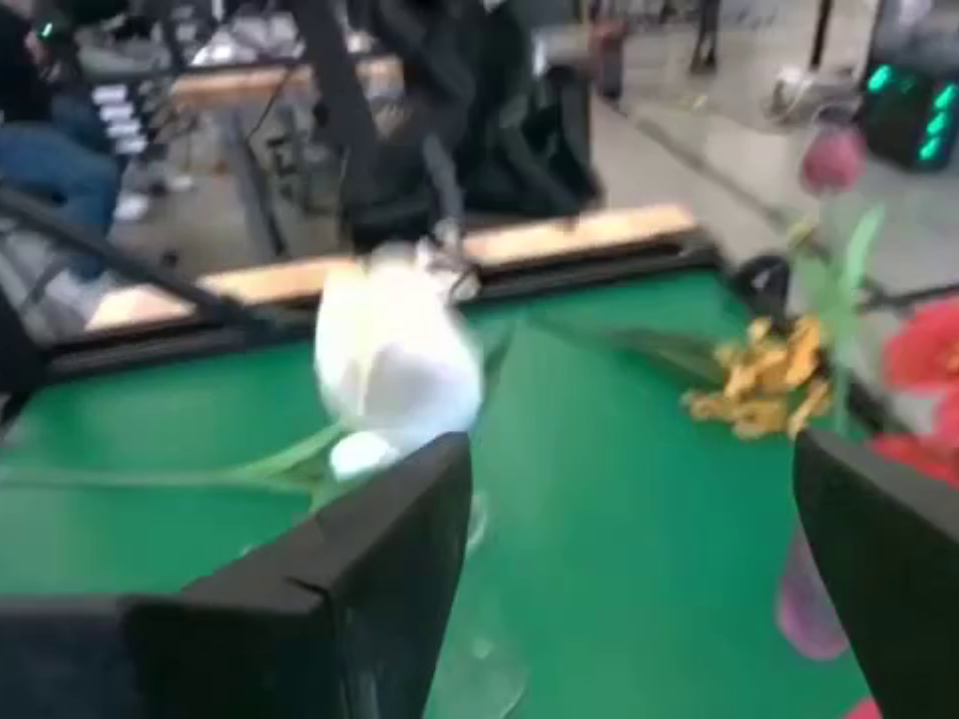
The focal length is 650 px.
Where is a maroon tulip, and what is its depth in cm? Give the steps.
Pixel: (832, 168)
Edges: (802, 160), (864, 160)
Size in the image = 864 - 802 = 62 px
Actual size: about 3.6 cm
Distance = focal length * actual size / size in the image = 650 * 3.6 / 62 = 37.7 cm
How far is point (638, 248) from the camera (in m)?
0.805
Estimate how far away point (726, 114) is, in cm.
407.9
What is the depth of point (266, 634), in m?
0.049
